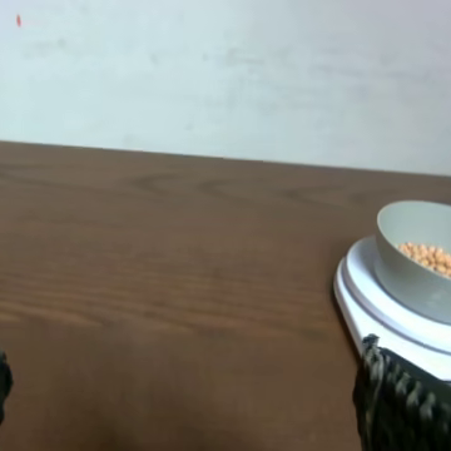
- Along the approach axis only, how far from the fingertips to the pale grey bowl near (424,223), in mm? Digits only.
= 255
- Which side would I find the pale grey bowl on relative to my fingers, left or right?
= right
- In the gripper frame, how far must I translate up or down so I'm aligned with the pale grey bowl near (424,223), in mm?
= down 85
